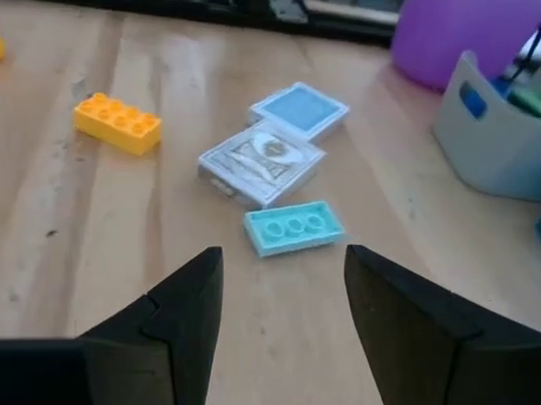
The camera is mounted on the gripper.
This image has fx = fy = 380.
Pointing the fingers straight at the yellow brick near (127,127) calls for a shift of 10.3 centimetres to the left and 0.0 centimetres up.
The distance from the fingertips to the blue brick near (287,228) is 15.1 centimetres.
The fingertips would come level with the yellow brick near (127,127) after a forward move of 19.8 centimetres.
